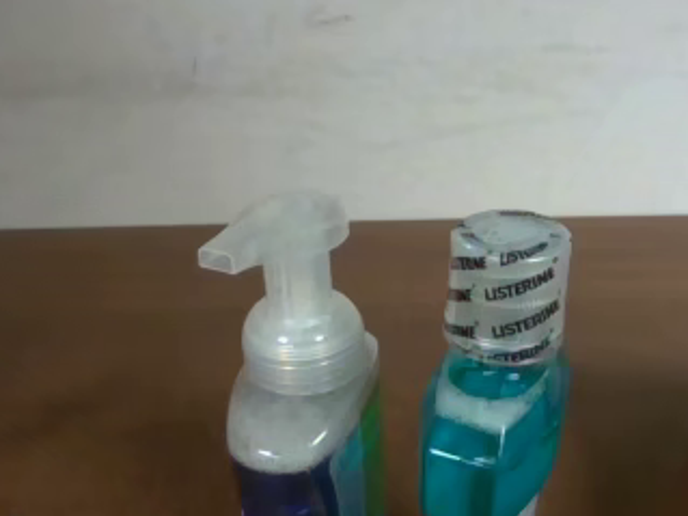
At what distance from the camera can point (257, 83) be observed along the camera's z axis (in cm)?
58.2

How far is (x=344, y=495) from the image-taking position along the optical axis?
237mm

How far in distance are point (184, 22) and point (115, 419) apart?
1.057 feet

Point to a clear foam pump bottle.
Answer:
(305,456)

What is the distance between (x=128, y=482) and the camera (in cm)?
34.8

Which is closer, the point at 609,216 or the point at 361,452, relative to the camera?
the point at 361,452

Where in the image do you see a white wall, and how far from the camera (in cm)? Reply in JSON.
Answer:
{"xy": [335, 48], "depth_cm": 56.7}

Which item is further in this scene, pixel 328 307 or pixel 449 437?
pixel 328 307

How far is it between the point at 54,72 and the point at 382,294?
32.3 cm

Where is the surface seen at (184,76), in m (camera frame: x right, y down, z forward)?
(-0.128, -0.145, 0.583)

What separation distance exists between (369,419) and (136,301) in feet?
1.02

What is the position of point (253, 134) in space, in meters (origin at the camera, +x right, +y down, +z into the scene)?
(-0.075, -0.102, 0.601)

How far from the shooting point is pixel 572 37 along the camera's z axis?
0.56m

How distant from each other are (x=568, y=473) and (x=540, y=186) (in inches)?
12.96

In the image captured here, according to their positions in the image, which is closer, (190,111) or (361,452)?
(361,452)

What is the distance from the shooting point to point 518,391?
17.8 centimetres

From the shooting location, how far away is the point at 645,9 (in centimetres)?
54.3

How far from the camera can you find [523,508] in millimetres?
186

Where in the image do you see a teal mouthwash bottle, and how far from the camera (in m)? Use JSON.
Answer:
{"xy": [492, 467], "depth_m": 0.173}

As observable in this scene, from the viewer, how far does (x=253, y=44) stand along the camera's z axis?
0.57m
